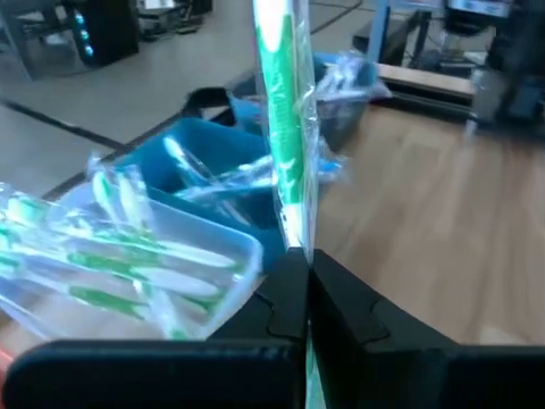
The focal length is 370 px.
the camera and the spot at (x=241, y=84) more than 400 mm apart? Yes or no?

Yes.

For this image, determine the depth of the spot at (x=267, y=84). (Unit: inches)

4.5 in.

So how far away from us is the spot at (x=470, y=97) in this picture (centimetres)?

59.3 cm.

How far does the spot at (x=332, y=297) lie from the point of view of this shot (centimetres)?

7.5 cm.

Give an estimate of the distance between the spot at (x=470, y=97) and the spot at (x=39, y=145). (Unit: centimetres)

236.8 cm.

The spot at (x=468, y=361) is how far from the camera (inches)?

1.4 in.

